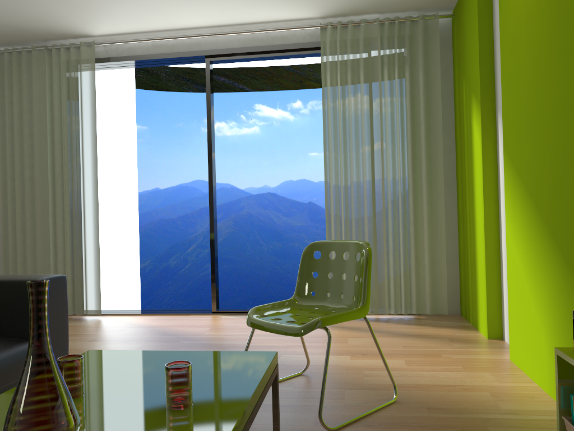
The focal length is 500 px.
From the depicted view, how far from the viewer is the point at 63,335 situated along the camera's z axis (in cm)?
256

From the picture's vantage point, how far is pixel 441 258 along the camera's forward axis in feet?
13.9

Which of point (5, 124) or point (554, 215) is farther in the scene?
point (5, 124)

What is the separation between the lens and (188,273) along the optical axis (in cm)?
1071

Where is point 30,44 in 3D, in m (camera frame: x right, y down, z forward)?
(-2.48, -1.66, 4.81)

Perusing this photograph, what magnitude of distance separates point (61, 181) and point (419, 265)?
3.40m

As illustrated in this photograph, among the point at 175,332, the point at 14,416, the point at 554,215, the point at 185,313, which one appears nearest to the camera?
the point at 14,416

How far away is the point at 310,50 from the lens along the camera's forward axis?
4568 millimetres

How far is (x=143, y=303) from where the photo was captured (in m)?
10.3

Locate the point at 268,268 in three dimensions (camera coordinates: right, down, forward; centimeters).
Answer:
(-41, 115, 1083)

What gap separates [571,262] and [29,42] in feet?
16.1

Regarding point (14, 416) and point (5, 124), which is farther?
point (5, 124)

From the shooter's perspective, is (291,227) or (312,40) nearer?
(312,40)

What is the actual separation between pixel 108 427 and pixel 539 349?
210 centimetres

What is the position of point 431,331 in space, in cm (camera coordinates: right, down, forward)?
(109, 87, 375)

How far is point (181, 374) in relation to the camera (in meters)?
1.40

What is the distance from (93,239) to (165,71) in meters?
6.86

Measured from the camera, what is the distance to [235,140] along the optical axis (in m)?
10.9

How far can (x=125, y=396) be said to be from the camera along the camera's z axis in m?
1.52

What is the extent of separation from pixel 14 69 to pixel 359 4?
3303mm

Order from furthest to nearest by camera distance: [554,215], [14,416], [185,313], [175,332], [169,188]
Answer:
[169,188]
[185,313]
[175,332]
[554,215]
[14,416]

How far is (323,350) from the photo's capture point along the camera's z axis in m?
3.29

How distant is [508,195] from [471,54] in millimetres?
1334
